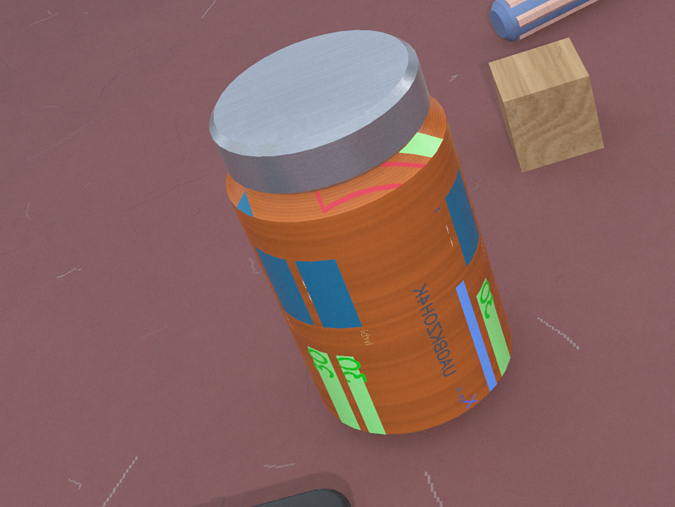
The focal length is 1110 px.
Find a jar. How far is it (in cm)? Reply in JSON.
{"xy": [365, 229], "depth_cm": 26.9}
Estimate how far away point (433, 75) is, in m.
0.477
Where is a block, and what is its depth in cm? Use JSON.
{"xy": [547, 104], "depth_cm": 38.6}
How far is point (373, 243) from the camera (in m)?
0.272
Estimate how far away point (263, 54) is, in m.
0.547
